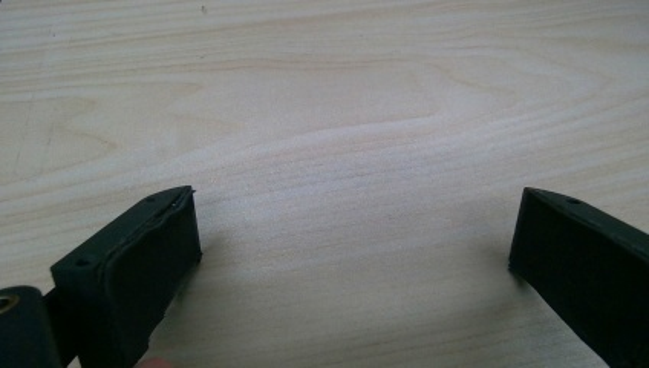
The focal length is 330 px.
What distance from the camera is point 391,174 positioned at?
0.111 meters

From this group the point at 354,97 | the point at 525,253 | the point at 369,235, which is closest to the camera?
the point at 525,253

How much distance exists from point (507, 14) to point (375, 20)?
5.9cm

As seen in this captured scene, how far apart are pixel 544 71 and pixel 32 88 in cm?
20.1

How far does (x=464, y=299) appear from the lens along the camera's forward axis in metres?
0.094

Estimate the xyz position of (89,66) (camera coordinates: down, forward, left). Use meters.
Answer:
(-0.048, 0.133, 0.095)

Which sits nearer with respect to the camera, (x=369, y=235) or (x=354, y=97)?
(x=369, y=235)

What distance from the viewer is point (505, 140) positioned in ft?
0.384

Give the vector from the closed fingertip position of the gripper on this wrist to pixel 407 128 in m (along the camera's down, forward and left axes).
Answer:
(-0.028, 0.006, -0.020)

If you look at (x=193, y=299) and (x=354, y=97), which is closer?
(x=193, y=299)

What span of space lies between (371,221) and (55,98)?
12.7cm

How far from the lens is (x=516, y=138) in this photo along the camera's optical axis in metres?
0.117

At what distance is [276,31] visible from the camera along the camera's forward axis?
0.465ft

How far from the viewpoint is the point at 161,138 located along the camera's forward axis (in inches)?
4.64

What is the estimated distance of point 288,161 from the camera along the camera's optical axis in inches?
4.47

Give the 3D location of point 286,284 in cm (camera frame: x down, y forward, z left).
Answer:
(2.9, 9.6, 1.1)

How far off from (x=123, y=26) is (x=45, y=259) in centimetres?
10.2

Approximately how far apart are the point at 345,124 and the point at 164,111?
0.067 meters

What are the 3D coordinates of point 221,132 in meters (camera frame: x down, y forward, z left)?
(-0.018, 0.119, 0.037)

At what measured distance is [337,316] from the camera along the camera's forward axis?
9.2 cm

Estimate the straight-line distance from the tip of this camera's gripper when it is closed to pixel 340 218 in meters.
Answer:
0.011

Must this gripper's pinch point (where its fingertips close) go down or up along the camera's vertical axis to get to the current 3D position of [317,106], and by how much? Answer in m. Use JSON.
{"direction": "up", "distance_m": 0.036}

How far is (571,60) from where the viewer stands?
134mm

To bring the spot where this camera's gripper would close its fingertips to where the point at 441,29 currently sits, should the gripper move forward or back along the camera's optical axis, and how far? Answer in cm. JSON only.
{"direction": "forward", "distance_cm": 2.8}

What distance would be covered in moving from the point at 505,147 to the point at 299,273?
0.083 meters

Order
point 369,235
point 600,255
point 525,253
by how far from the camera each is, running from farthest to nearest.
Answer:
point 369,235 > point 525,253 > point 600,255

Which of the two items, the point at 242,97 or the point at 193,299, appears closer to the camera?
the point at 193,299
